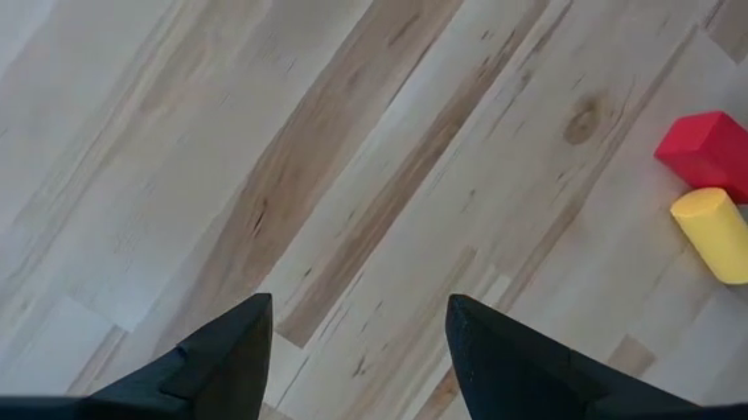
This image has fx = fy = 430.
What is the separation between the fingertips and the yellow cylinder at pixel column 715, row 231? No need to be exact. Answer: Something like 29 cm.
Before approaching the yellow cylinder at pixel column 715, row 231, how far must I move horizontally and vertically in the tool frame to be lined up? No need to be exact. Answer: Move the gripper 24 cm right and 3 cm down.
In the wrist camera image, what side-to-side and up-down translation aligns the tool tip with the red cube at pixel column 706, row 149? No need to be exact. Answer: About 22 cm right and 2 cm up.
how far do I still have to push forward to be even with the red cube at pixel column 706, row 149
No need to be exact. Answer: Approx. 17 cm.
